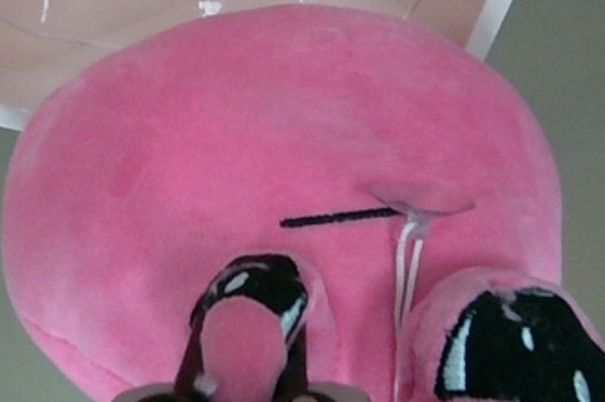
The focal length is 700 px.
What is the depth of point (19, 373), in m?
0.63
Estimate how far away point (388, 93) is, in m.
0.20
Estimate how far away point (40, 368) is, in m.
0.63
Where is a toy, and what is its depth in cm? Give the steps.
Position in the image: (261, 174)
Endpoints: (8, 278), (560, 250)
Apparent size = √((560 - 8)² + (278 - 250)²) = 553 px
Actual size ≈ 15.5 cm
Depth = focal length · actual size / apparent size = 700 · 15.5 / 553 = 19.6 cm
